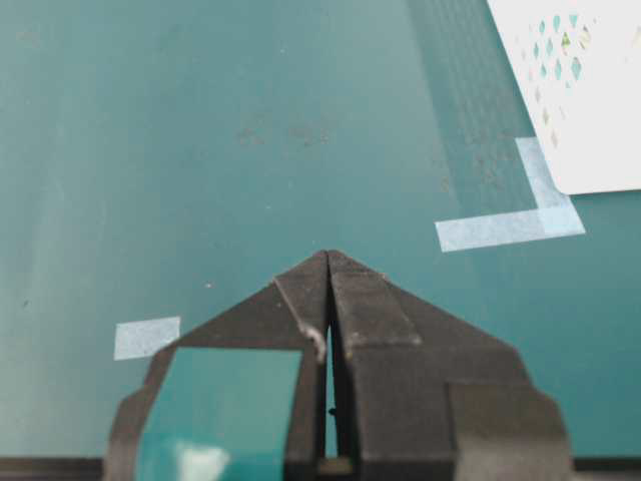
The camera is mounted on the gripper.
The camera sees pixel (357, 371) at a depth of ten centimetres.
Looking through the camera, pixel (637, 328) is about thirty centimetres away.
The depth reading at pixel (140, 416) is eight centimetres.
